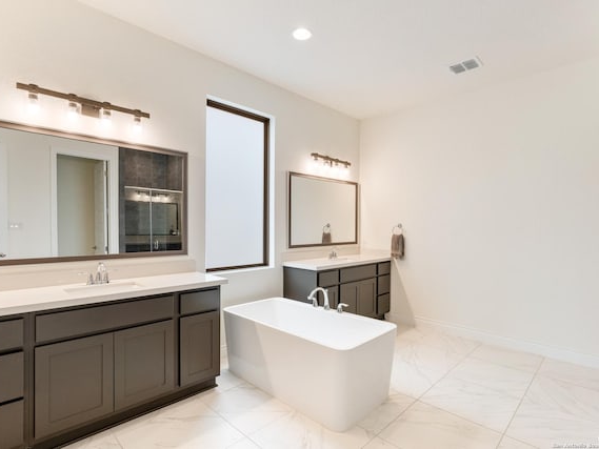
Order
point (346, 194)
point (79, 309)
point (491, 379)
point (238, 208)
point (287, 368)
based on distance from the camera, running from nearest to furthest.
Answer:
point (79, 309) < point (287, 368) < point (491, 379) < point (238, 208) < point (346, 194)

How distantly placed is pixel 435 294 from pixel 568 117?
7.70 feet

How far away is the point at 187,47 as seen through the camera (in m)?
2.99

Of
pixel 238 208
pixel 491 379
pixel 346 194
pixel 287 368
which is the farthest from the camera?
pixel 346 194

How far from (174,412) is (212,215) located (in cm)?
182

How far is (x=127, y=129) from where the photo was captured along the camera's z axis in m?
2.66

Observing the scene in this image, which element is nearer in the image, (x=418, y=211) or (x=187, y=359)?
(x=187, y=359)

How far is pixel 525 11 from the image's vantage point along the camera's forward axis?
7.78ft

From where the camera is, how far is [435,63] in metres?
3.18

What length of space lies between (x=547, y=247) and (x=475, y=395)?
178cm

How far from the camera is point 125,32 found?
264 cm

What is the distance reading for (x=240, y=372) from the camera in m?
2.83

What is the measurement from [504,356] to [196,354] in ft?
9.88

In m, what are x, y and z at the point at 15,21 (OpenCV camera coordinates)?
(-1.85, -1.32, 2.19)

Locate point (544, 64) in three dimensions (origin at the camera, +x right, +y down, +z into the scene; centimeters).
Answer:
(239, -156, 318)

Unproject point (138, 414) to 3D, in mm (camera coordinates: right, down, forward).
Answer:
(-1101, 1306, 2286)

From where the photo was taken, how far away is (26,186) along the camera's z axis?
223 centimetres

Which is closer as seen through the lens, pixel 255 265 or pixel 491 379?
pixel 491 379

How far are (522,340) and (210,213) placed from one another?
141 inches

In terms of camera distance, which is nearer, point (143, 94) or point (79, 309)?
point (79, 309)

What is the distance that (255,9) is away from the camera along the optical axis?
2.43m

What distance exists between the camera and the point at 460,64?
3194 mm

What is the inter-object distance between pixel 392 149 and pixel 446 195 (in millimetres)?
1000
